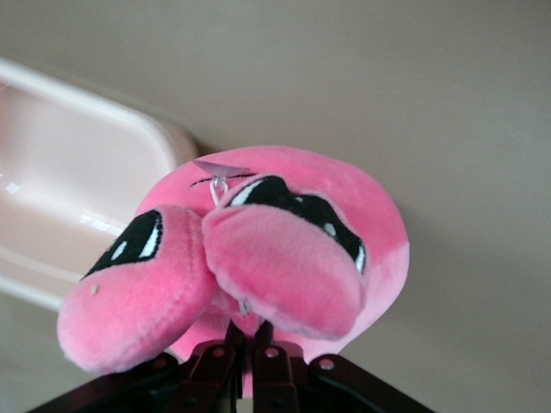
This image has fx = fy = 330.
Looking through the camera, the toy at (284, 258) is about 12 centimeters away.
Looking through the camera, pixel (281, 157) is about 20 centimeters away.
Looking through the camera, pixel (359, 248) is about 13 centimeters away.
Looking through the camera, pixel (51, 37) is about 43 centimeters away.
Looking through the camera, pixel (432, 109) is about 41 centimeters away.
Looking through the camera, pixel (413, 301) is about 49 centimeters away.
